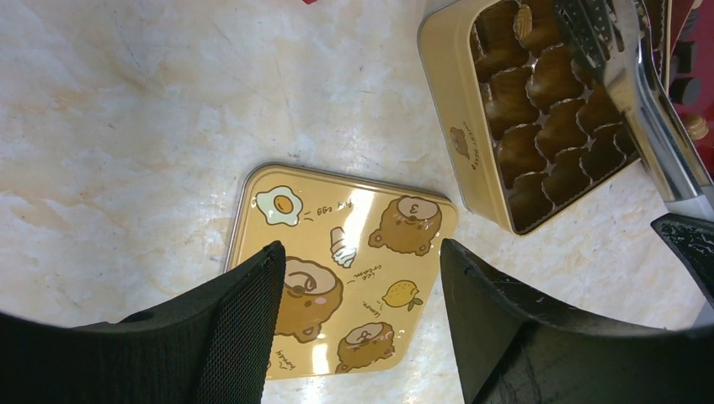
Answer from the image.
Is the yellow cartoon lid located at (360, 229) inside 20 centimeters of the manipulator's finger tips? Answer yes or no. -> yes
